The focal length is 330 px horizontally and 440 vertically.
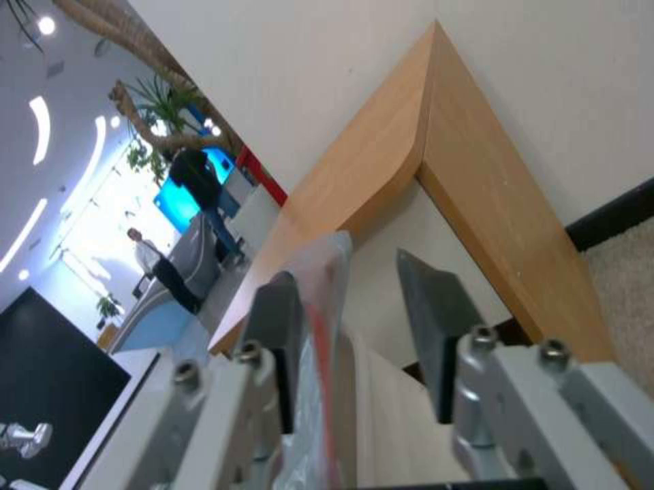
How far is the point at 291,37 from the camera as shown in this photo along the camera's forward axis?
23.69 inches

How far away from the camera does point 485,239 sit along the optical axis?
29.5cm

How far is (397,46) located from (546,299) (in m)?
0.376

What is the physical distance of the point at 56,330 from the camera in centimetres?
461.7

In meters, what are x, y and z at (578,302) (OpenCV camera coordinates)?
(0.342, 0.059, 0.457)

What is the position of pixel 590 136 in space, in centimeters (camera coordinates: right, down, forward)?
(42.7, -13.4, 54.2)

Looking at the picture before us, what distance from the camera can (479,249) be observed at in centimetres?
29.0

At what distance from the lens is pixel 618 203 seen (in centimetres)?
57.9

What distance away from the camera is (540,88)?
529 millimetres

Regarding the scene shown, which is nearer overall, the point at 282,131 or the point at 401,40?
the point at 401,40

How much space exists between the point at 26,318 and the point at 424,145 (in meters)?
5.985

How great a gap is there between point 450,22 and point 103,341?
5754mm

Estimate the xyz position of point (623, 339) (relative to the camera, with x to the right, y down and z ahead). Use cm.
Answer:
(44.8, 10.8, 50.6)

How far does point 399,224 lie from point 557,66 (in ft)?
1.323

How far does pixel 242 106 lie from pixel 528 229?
55.8cm

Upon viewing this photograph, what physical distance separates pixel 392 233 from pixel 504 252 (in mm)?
110

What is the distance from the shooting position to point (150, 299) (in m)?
4.807

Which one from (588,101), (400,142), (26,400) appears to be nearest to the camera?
(400,142)

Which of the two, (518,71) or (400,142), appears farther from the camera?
(518,71)

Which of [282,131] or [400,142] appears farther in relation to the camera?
[282,131]

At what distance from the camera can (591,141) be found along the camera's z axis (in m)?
0.547

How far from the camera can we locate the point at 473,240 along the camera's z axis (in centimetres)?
28.7

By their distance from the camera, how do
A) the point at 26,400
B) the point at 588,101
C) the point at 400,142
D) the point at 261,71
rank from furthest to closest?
the point at 26,400, the point at 261,71, the point at 588,101, the point at 400,142
